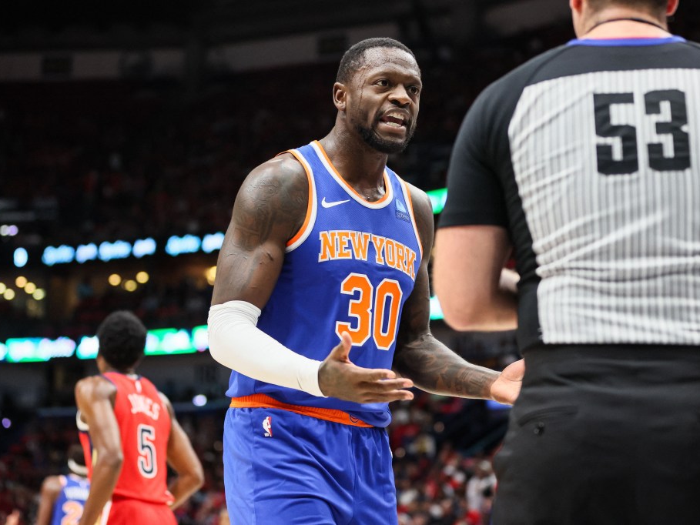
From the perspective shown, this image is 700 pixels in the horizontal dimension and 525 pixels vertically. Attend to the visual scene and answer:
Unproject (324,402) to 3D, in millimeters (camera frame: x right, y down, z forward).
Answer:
(-90, 493, 3438)

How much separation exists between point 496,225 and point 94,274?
3045 centimetres

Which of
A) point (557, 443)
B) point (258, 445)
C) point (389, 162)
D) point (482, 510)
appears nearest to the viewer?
point (557, 443)

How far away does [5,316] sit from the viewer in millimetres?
29583

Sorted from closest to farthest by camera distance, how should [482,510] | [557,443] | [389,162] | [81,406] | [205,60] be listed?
[557,443], [81,406], [482,510], [389,162], [205,60]

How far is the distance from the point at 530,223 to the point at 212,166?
92.0 feet

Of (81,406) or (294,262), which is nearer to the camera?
(294,262)

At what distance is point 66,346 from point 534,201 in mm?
27211

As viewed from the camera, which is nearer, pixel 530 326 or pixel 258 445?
pixel 530 326

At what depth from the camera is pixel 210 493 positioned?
64.6ft

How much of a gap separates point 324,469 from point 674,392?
5.61 feet

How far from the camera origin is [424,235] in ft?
13.4

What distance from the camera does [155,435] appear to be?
555cm

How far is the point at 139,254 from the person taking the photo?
27434mm

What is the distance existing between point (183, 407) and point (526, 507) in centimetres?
2529

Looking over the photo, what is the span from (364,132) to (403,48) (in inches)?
15.4

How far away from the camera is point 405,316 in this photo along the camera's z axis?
13.2 feet

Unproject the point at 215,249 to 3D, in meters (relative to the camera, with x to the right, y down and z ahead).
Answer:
(-3.63, -0.36, 26.27)

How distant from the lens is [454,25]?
2737 cm

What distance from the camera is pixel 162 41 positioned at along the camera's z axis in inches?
1284

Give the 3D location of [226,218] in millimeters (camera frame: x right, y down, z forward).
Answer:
(-3376, -1213, 26694)

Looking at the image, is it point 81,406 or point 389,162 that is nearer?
point 81,406

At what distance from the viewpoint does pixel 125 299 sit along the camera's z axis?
29.3 meters
